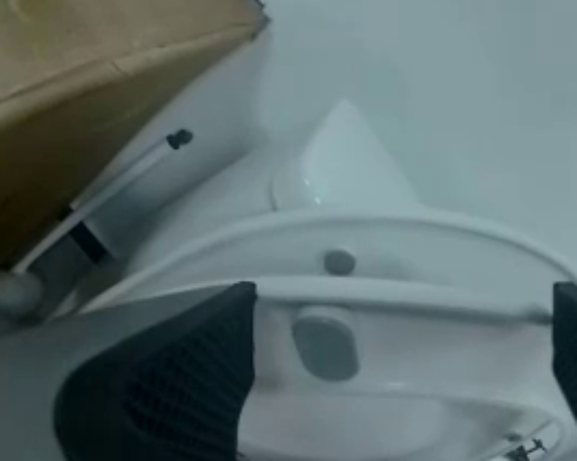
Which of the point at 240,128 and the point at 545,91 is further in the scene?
the point at 240,128

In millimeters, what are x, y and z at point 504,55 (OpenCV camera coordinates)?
(200, -162, 230)

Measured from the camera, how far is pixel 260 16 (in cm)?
28.3

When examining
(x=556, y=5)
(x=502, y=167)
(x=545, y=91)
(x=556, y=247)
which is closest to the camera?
(x=556, y=5)

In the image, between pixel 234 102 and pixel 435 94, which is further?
pixel 234 102

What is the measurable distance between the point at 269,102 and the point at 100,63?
0.716 ft

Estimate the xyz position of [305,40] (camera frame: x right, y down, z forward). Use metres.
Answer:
(0.008, -0.188, 0.294)

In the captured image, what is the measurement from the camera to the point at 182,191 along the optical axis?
494mm

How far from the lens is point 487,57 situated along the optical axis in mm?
238

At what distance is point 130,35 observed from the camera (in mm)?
177

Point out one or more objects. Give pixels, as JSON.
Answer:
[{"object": "seat", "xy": [377, 358]}]

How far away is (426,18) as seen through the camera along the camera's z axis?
0.238 m

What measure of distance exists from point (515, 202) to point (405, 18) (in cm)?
25.4

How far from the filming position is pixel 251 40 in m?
0.303

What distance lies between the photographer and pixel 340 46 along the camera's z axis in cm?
28.6

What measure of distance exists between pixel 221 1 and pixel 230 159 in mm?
206

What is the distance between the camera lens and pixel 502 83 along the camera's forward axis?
0.248 m

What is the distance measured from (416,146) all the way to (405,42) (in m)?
0.114
